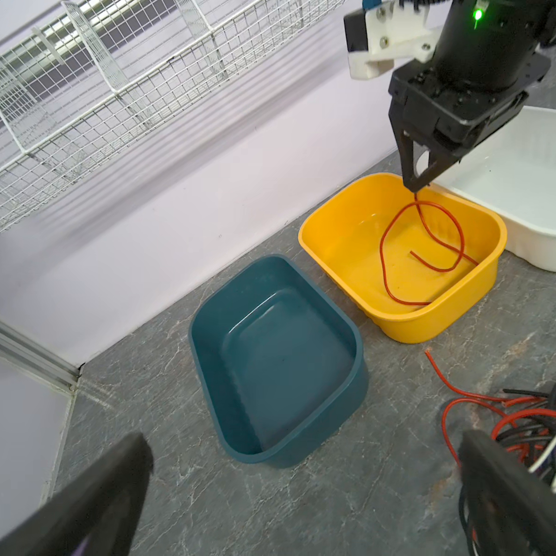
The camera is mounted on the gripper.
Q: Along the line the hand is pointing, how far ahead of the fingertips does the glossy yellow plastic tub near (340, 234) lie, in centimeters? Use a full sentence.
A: Counting only the direction the gripper points, the glossy yellow plastic tub near (340, 234) is ahead of the jaw tips by 40.5 cm.
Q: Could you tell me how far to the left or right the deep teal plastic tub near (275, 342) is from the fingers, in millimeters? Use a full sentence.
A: Measured sideways from the fingers, the position of the deep teal plastic tub near (275, 342) is 26 mm to the left.
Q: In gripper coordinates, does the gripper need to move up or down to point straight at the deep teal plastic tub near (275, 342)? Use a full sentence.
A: For pointing at the deep teal plastic tub near (275, 342), the required vertical shift in the gripper frame is down.
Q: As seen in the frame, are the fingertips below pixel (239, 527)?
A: No.
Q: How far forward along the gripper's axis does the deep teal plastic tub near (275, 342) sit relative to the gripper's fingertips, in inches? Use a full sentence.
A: In the pointing direction, the distance still to close between the jaws and the deep teal plastic tub near (275, 342) is 11.0 in.
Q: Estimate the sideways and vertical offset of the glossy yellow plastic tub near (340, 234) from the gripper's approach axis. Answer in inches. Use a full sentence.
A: To center the glossy yellow plastic tub near (340, 234) on the tool axis, the gripper moves 2.8 in to the right and 3.2 in down.
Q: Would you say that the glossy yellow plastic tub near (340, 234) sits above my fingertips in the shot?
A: Yes.
